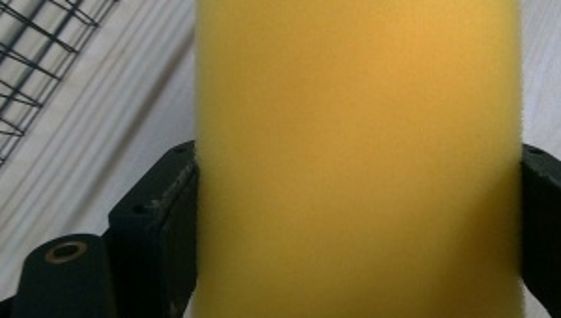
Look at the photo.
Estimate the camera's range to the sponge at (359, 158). 2.9 inches
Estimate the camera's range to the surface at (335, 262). 3.0 inches
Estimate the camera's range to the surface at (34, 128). 6.8 inches
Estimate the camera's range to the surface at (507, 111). 2.9 inches
